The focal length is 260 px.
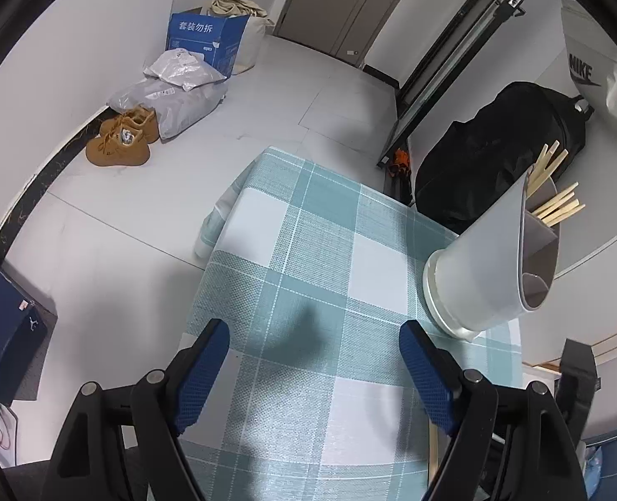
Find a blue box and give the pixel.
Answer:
[205,40]

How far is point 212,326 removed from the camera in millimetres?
99

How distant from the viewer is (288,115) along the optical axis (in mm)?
1043

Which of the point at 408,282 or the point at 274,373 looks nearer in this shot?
the point at 274,373

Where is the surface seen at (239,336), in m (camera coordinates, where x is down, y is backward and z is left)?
(0.060, -0.170, 0.049)

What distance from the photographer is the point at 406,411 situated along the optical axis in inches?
7.20

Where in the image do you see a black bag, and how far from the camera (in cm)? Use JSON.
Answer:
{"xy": [493, 157], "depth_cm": 36.6}

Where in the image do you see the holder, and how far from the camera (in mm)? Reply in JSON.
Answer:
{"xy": [481, 283], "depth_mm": 184}

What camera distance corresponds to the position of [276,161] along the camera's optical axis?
0.880 feet

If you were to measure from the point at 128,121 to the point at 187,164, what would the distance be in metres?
0.267

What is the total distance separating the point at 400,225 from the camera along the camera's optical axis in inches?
11.52

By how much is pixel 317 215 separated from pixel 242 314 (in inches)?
4.83

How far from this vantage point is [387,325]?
220mm

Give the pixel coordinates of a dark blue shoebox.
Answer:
(8, 320)

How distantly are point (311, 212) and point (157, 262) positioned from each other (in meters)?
0.493

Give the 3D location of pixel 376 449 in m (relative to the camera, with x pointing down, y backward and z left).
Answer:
(0.160, -0.157, -0.054)

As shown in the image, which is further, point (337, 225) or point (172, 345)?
point (172, 345)

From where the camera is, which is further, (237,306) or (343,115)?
(343,115)

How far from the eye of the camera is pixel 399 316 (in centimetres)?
23.0

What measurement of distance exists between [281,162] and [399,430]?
0.946ft

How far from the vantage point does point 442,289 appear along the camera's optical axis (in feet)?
0.746
